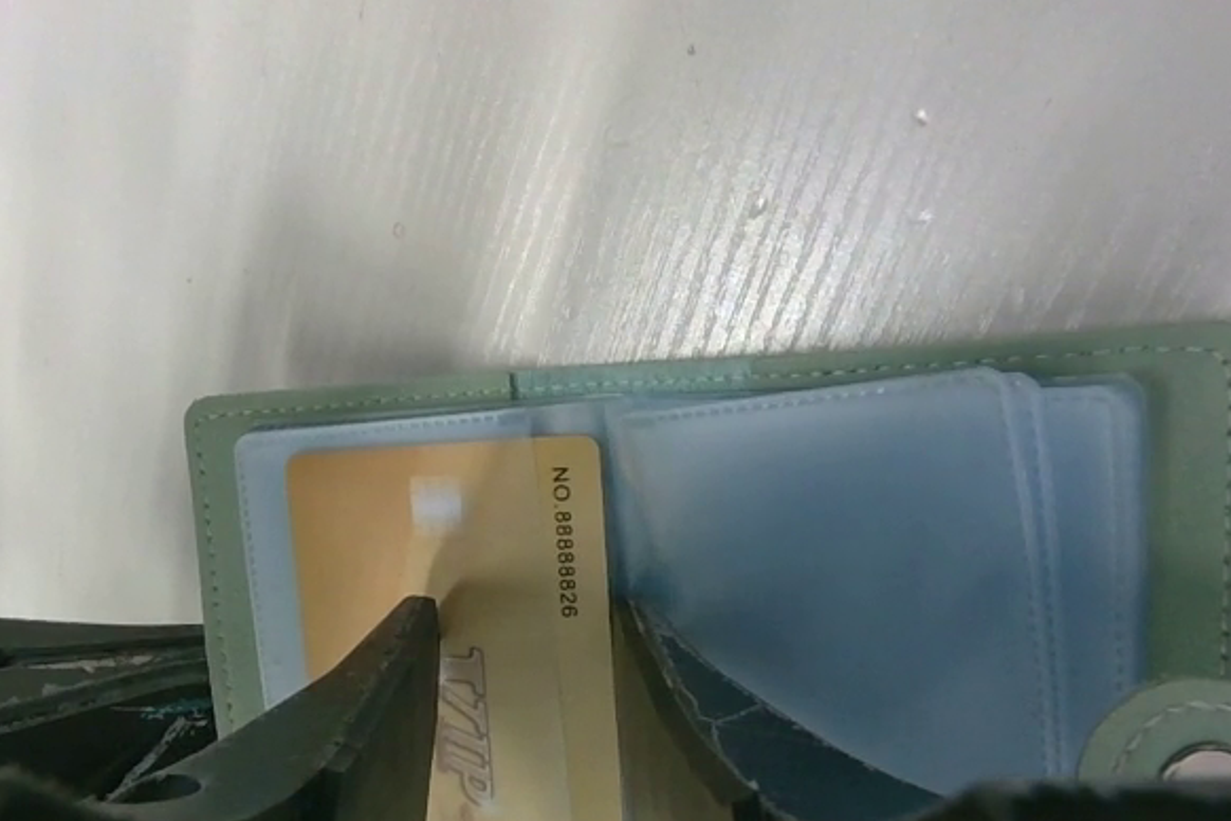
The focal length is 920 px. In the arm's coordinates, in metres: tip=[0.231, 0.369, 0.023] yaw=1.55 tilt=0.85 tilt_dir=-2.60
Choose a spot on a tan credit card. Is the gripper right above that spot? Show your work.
Tan credit card: pixel (466, 521)
Spot straight below the gripper: (522, 611)
Gap right in the image ≈ -0.006 m
Gap up in the image ≈ 0.016 m
Image right, in the arm's axes = (cos(yaw), sin(yaw)) = (cos(1.55), sin(1.55)) = (0.021, 1.000)
Image up, in the arm's axes = (-sin(yaw), cos(yaw)) = (-1.000, 0.021)
Move = gap right × image right + gap up × image up = -0.006 × (0.021, 1.000) + 0.016 × (-1.000, 0.021) = (-0.016, -0.006) m
New position = tip + move = (0.231, 0.369) + (-0.016, -0.006) = (0.215, 0.363) m
Distance to move = √((-0.016)² + (-0.006)²) = 0.017 m
Lined up (within 0.02 m)? 0.017 < 0.02, so yes
